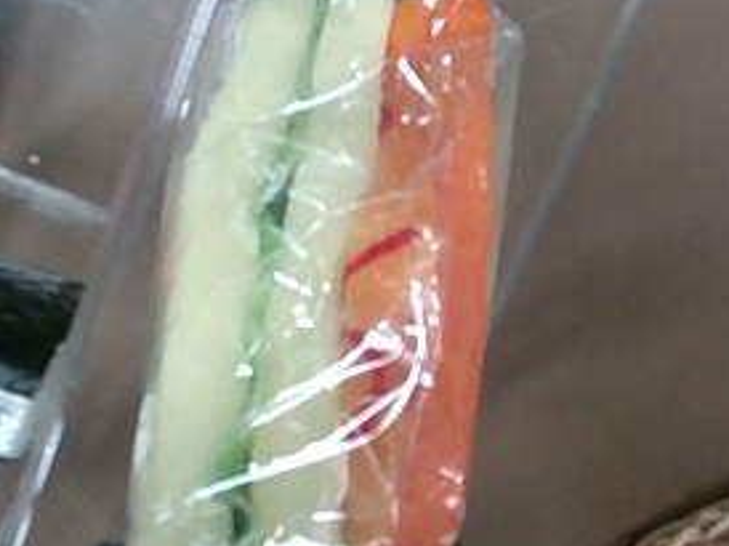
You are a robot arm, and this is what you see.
Question: what's the real distance the sandwich at [309, 390] to the spot at [171, 38]
Give it in centimeters.
Answer: around 22.3 cm

Question: How far is it from the spot at [413, 219] over to the spot at [576, 171]? Give it in centimeters.
Answer: around 21.2 cm

Question: How far away from the viewer does the spot at [413, 219] sit? Give it in centimeters.
Answer: around 14.5 cm

